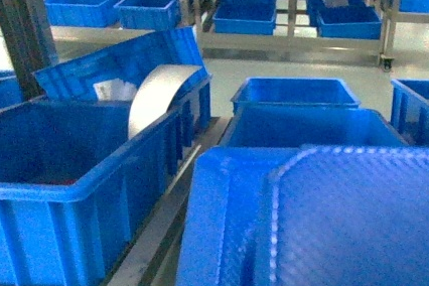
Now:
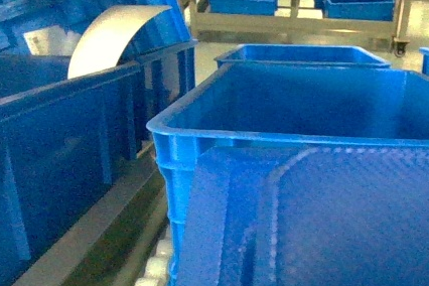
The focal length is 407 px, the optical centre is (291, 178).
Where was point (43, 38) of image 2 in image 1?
[107, 87]
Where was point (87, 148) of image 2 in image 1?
[152, 171]
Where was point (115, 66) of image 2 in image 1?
[166, 113]
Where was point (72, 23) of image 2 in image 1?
[129, 77]
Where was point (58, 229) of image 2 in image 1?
[139, 223]
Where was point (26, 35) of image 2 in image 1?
[95, 85]
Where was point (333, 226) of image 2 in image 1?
moved
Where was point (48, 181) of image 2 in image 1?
[136, 194]
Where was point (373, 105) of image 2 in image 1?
[346, 135]
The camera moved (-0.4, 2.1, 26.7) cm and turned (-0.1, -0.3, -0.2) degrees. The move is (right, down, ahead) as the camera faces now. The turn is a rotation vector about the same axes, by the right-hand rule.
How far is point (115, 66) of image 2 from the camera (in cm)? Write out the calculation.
In image 1: (166, 113)
Lens distortion: small
Corrected for the turn = (166, 113) rotated by (0.1, 0.3, 0.2) degrees = (169, 112)
Parallax in x = 169 - 115 = 54 px
Pixels from centre = 169 - 291 = -122 px
Depth = (focal length * move right - pixels from centre * move ahead) / parallax = (407 * (-0.4) - (-122) * 26.7) / 54 = (-162.8 - (-3257.4)) / 54 = 3094.6 / 54 = 57.3 cm
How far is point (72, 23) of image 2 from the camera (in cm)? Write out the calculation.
In image 1: (129, 77)
Lens distortion: small
Corrected for the turn = (129, 77) rotated by (0.1, 0.3, 0.2) degrees = (132, 76)
Parallax in x = 132 - 72 = 60 px
Pixels from centre = 132 - 291 = -159 px
Depth = (focal length * move right - pixels from centre * move ahead) / parallax = (407 * (-0.4) - (-159) * 26.7) / 60 = (-162.8 - (-4245.3)) / 60 = 4082.5 / 60 = 68.0 cm
